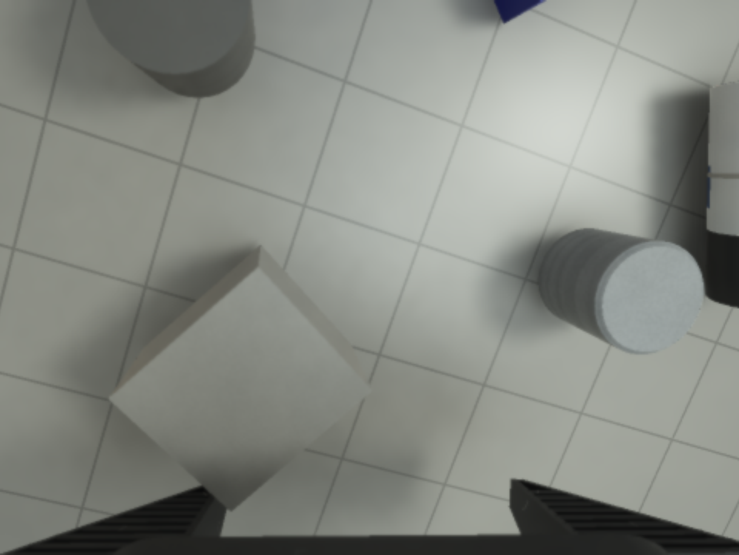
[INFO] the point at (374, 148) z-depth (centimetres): 15
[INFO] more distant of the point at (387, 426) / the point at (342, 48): point at (387, 426)
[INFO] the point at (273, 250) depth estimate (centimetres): 15
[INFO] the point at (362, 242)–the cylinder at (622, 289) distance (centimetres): 7
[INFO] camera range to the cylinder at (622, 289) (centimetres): 14
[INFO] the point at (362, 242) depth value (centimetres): 16
